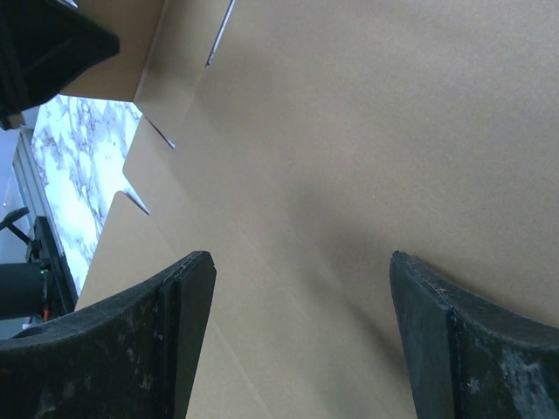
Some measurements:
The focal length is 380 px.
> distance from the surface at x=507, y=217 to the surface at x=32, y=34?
24.8 cm or so.
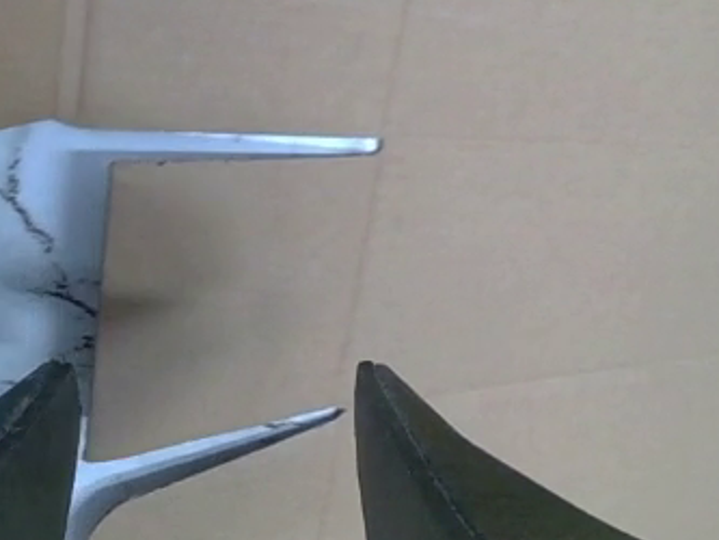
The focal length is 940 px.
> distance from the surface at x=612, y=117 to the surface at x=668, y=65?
1.8 cm or so.
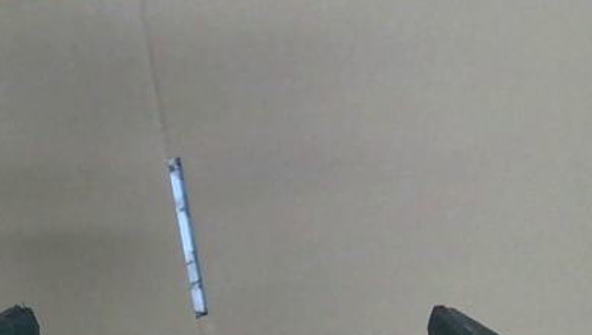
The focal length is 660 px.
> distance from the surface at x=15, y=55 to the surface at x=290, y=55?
9.2 cm or so.
